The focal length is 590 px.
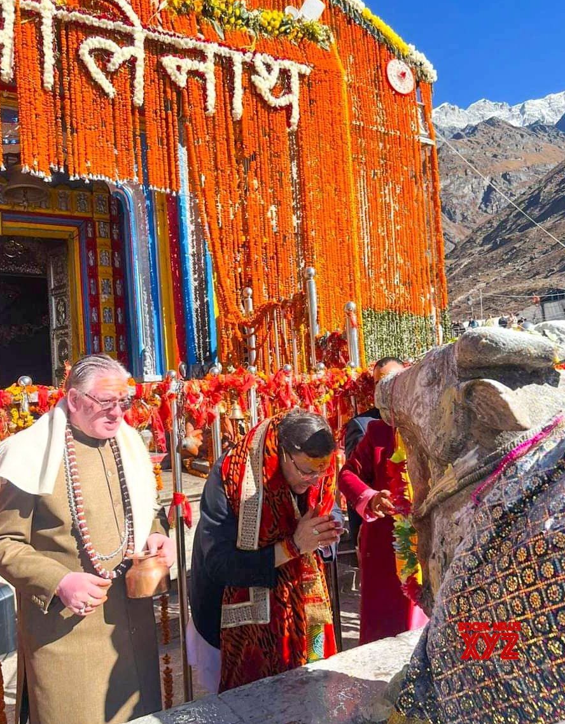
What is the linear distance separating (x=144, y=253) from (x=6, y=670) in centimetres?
654

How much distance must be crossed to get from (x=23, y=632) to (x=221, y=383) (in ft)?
5.04

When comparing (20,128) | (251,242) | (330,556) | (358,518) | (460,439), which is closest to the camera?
(460,439)

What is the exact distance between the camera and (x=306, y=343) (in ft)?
21.0

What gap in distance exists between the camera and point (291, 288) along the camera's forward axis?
23.5 feet

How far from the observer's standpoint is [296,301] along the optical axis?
20.9 feet

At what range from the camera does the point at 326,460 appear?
6.89ft

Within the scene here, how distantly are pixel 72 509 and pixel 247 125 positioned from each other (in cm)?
566

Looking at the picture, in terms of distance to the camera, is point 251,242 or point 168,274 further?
point 168,274

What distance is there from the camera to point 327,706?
1656mm

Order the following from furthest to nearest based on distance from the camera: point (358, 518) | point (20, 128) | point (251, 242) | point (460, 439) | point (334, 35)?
point (334, 35), point (251, 242), point (20, 128), point (358, 518), point (460, 439)

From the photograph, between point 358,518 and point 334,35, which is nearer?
point 358,518

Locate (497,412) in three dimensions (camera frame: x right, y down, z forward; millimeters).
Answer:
(439, 103, 1202)

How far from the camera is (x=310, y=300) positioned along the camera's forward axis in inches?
234

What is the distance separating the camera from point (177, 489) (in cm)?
279

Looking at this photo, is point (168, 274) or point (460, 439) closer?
point (460, 439)

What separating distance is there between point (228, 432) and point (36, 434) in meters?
1.32

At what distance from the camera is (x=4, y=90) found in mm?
6641

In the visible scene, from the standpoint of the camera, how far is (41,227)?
32.2ft

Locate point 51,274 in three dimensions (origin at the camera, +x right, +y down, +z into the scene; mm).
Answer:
(-4181, -1574, 10682)

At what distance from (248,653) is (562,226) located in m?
50.6

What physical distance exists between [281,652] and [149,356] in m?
7.42

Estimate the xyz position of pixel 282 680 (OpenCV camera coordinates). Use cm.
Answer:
(0, 100, 183)
